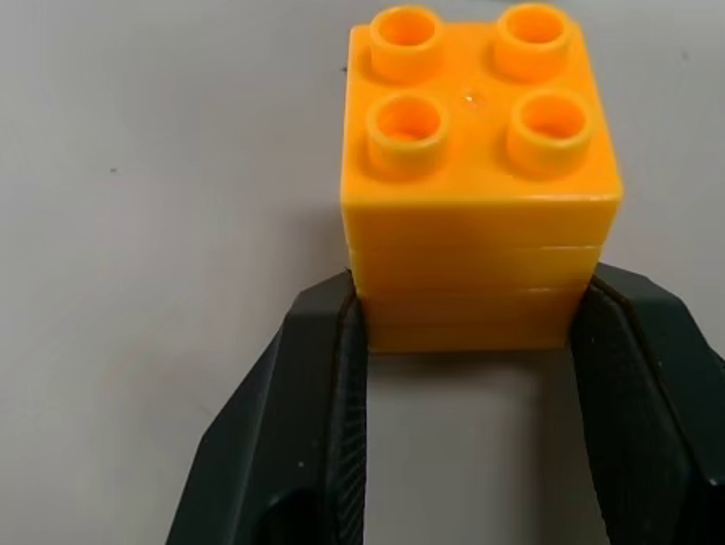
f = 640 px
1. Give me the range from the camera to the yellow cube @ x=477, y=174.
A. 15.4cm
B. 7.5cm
B. 7.5cm
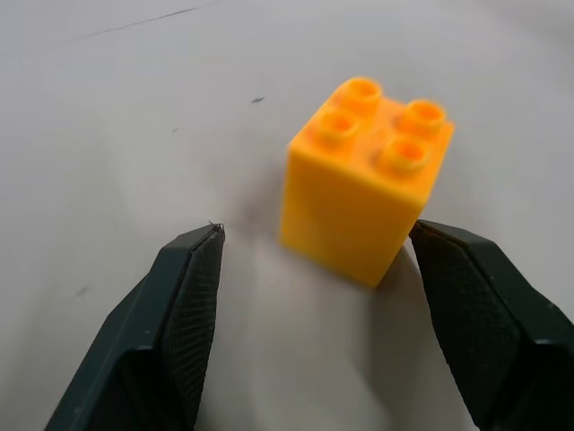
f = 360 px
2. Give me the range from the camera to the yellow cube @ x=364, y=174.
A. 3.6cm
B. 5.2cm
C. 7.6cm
C. 7.6cm
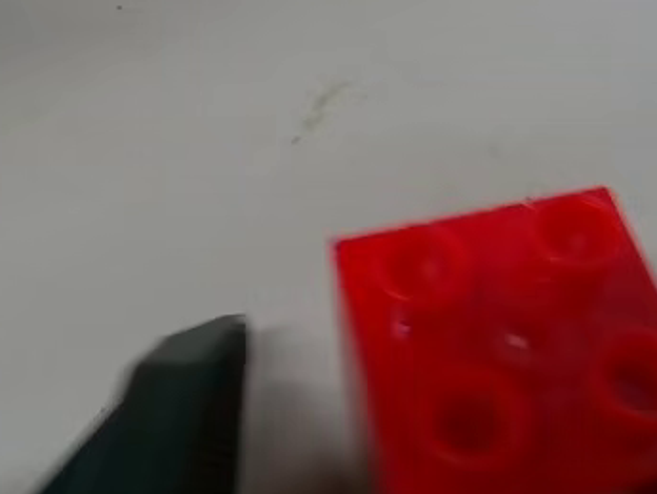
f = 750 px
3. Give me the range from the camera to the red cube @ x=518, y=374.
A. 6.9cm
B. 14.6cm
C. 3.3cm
A. 6.9cm
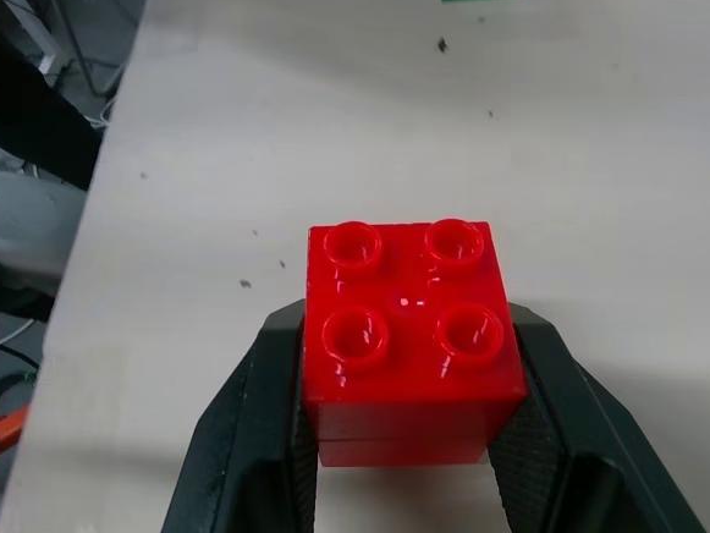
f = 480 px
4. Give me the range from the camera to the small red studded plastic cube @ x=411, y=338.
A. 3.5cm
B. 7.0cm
B. 7.0cm
